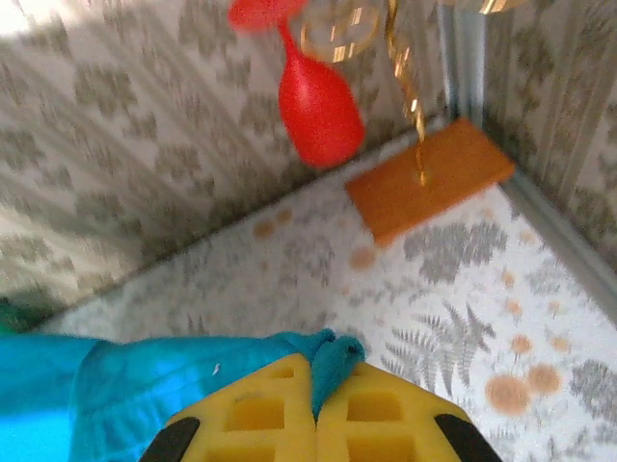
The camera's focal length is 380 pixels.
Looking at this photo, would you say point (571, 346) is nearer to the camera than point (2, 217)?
yes
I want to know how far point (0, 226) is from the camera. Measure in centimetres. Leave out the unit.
53.1
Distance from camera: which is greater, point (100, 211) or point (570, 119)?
point (100, 211)
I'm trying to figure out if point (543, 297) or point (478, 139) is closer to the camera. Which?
point (543, 297)
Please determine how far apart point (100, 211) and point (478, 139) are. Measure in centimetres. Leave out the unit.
57.1
